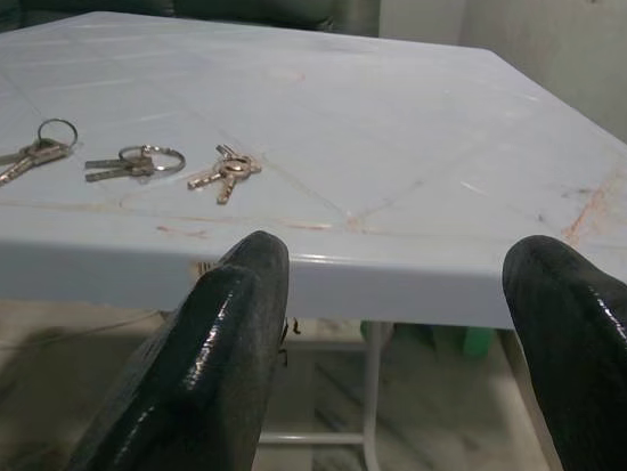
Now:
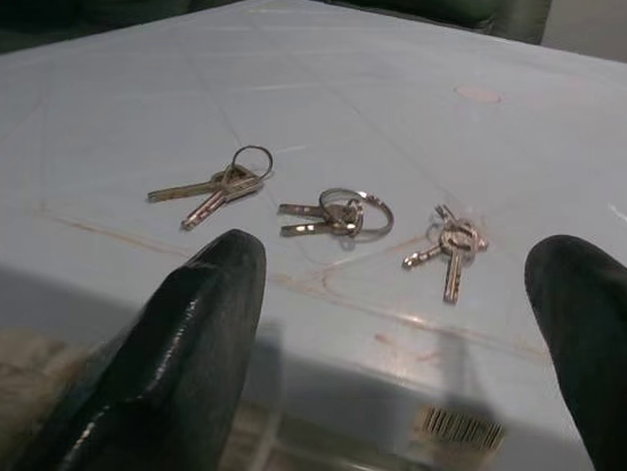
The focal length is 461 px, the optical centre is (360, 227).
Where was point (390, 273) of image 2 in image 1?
[178, 193]
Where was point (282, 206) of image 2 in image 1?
[87, 163]
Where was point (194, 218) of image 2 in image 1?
[4, 177]
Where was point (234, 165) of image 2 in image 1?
[41, 139]
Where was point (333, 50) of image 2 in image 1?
[155, 53]
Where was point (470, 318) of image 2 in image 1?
[235, 210]
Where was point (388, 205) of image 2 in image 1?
[180, 153]
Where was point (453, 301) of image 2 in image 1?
[224, 202]
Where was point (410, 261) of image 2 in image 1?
[195, 184]
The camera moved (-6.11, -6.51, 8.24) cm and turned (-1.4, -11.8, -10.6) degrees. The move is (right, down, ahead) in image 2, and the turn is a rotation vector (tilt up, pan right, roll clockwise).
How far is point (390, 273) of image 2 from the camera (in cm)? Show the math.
Match in image 1: (178, 193)
Lens distortion: small
Corrected for the turn = (178, 193) rotated by (1.4, 11.8, 10.6) degrees = (290, 161)
Disparity in y = 161 - 273 = -112 px
Pixels from centre = 161 - 227 = -66 px
Depth = (focal length * move down - pixels from centre * move ahead) / disparity = (461 * (-6.51) - (-66) * 8.24) / (-112) = (-3001.11 - (-543.84)) / (-112) = -2457.27 / (-112) = 21.9 cm
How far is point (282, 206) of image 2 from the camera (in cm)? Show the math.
Match in image 1: (87, 163)
Lens distortion: small
Corrected for the turn = (87, 163) rotated by (1.4, 11.8, 10.6) degrees = (217, 121)
Disparity in y = 121 - 206 = -85 px
Pixels from centre = 121 - 227 = -106 px
Depth = (focal length * move down - pixels from centre * move ahead) / disparity = (461 * (-6.51) - (-106) * 8.24) / (-85) = (-3001.11 - (-873.44)) / (-85) = -2127.67 / (-85) = 25.0 cm
